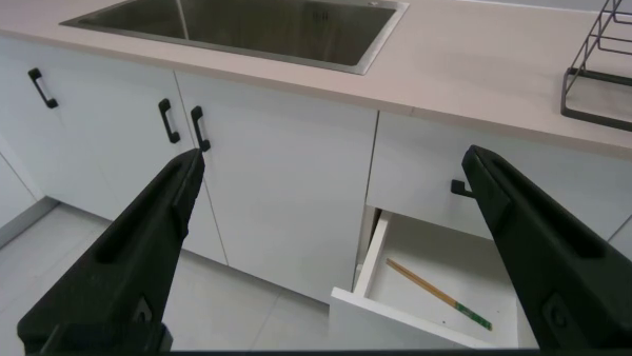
distant one of the point at (160, 253), the drawer at (371, 265): the drawer at (371, 265)
the point at (81, 311) depth (from camera): 6.5 centimetres
closer to viewer the point at (12, 206) vs the point at (102, 132): the point at (102, 132)
depth of the point at (38, 284): 107.6 centimetres
